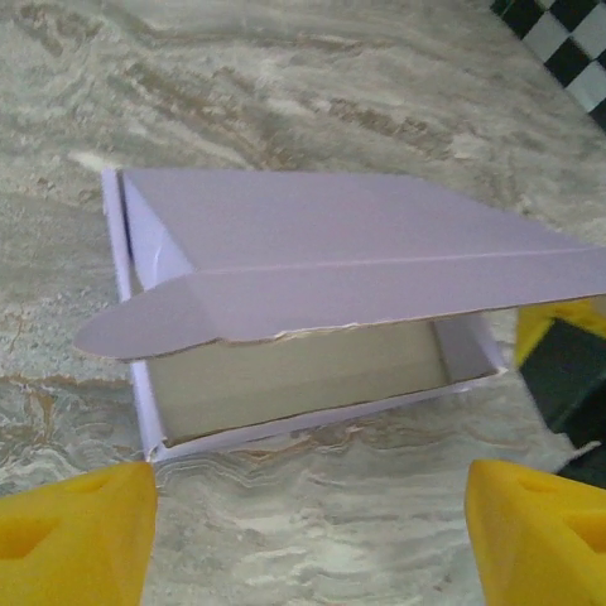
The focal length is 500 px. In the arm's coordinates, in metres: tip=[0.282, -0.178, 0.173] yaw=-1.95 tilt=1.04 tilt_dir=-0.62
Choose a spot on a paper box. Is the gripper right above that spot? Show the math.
Paper box: pixel (297, 380)
Where the gripper would land: (176, 553)
Gap right in the image: about 0.056 m
Gap up in the image: about 0.090 m
Image right, in the arm's axes = (cos(yaw), sin(yaw)) = (cos(-1.95), sin(-1.95)) = (-0.370, -0.929)
Image up, in the arm's axes = (-sin(yaw), cos(yaw)) = (0.929, -0.370)
Move = gap right * image right + gap up * image up = 0.056 * (-0.370, -0.929) + 0.090 * (0.929, -0.370) = (0.063, -0.085) m
Goal = tip + move = (0.282, -0.178) + (0.063, -0.085) = (0.345, -0.263) m
Distance to move = sqrt(0.063^2 + (-0.085)^2) = 0.106 m
Lined up (within 0.02 m)? 0.106 >= 0.02, so no
